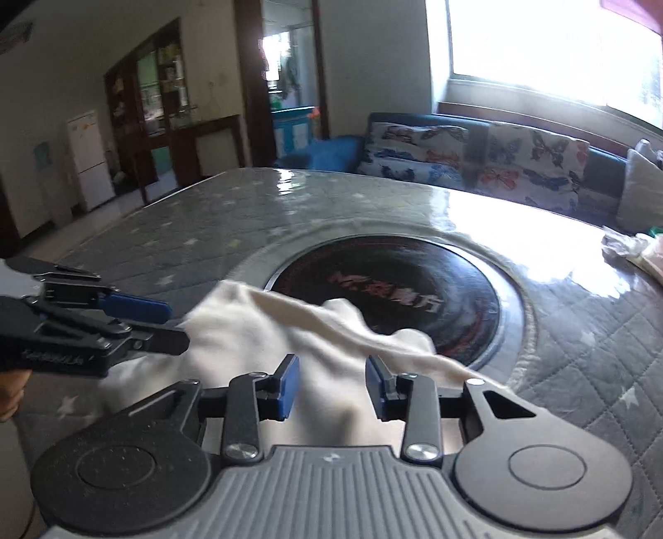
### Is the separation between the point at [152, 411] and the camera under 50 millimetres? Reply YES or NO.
NO.

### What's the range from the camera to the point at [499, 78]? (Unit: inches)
71.4 inches.

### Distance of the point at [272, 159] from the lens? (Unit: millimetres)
2739 millimetres.

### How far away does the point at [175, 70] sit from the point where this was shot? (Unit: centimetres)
253.6 centimetres.

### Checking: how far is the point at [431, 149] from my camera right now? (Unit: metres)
1.571 metres.

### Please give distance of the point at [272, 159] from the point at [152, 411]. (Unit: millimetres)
2999 millimetres.

